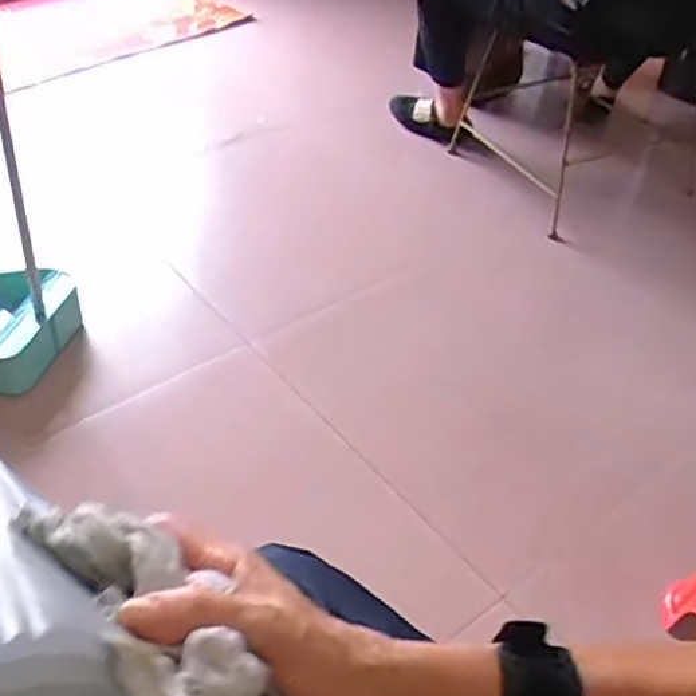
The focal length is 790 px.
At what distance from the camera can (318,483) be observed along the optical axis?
1096 mm

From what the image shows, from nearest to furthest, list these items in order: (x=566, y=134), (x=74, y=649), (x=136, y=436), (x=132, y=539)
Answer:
1. (x=74, y=649)
2. (x=132, y=539)
3. (x=136, y=436)
4. (x=566, y=134)

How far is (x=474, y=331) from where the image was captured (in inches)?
59.08

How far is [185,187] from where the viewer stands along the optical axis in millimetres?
1930

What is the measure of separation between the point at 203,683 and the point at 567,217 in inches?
49.52

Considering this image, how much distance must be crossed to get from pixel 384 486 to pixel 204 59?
1186 millimetres

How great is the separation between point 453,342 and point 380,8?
709 mm

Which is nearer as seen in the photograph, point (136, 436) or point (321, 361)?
point (136, 436)

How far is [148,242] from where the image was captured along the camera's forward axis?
2.003 meters

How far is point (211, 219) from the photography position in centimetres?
194.7

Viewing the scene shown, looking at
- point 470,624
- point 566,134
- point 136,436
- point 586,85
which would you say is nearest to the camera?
point 470,624

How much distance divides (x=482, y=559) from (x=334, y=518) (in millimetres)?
208

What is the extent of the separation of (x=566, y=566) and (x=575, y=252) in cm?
60.9

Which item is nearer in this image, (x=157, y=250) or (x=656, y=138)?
(x=656, y=138)

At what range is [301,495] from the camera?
111.2 cm

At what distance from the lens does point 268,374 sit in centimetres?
118.9

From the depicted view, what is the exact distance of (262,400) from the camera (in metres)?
1.141

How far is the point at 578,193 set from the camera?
1408mm

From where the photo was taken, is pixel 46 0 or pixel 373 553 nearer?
pixel 373 553

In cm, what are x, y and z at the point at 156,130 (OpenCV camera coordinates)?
(-46.0, -52.2, 188.0)

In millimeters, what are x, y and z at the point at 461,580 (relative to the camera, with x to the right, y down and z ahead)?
(145, 296, 1019)

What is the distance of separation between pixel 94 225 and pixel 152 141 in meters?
0.279

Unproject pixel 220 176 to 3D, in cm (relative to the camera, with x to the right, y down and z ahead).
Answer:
(-30.7, -41.3, 189.0)
